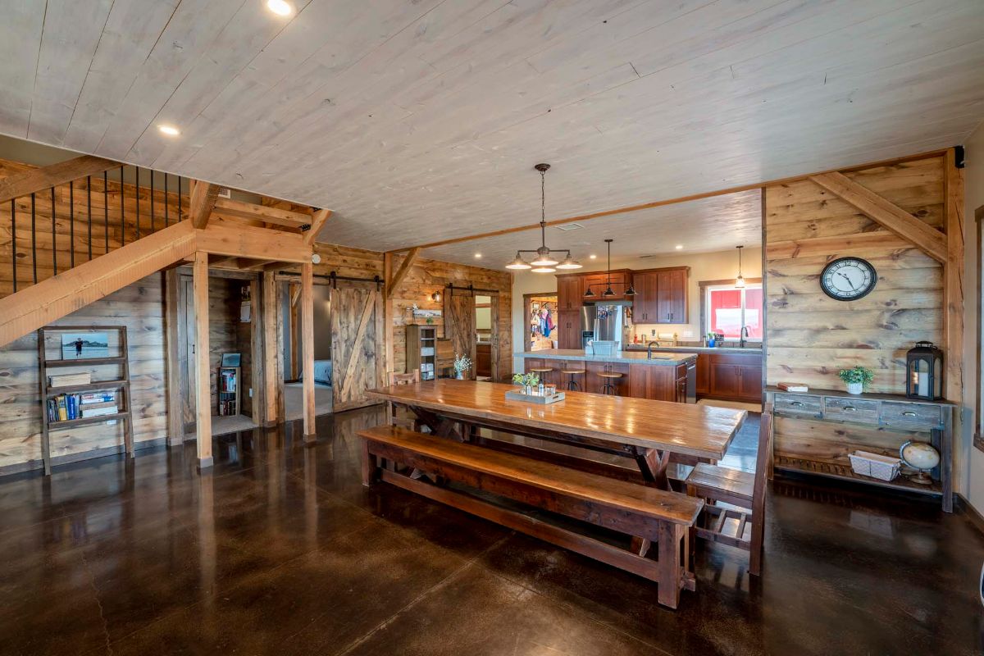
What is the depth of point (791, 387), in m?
3.71
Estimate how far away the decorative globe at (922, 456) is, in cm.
323.2
